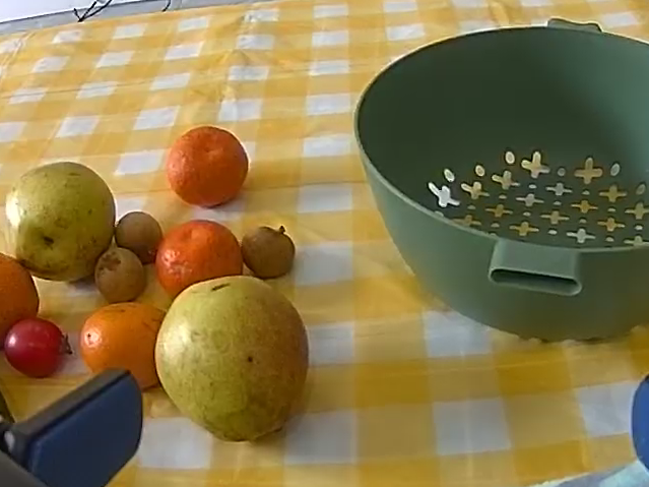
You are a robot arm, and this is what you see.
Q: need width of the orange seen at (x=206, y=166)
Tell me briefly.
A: 0.047 m, roughly.
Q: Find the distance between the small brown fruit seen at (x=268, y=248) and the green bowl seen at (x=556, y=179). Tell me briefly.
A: Close to 0.178 m.
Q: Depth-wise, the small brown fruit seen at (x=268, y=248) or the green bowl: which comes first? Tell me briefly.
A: The small brown fruit, by the look of it.
